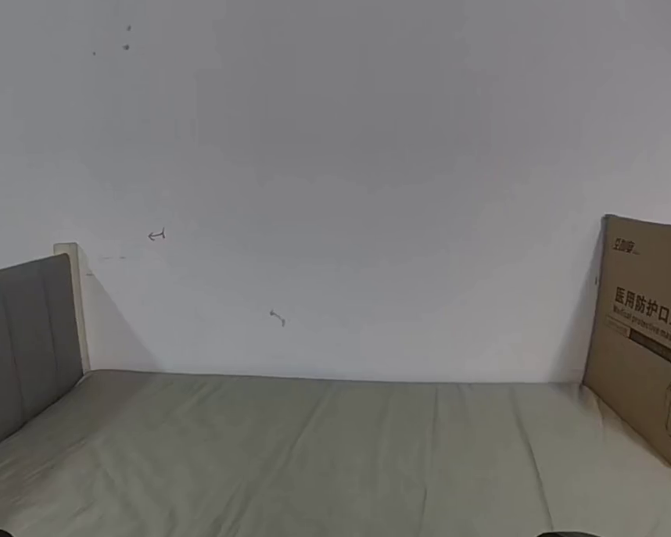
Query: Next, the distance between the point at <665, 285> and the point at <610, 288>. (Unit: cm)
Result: around 24.9 centimetres
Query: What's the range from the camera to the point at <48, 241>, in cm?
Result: around 112.4 centimetres
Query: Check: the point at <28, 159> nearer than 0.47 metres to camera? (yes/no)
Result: no
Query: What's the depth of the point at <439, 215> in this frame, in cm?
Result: around 114.1 centimetres
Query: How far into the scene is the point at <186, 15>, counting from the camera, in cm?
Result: around 104.3 centimetres
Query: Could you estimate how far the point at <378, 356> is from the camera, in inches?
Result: around 46.7 inches
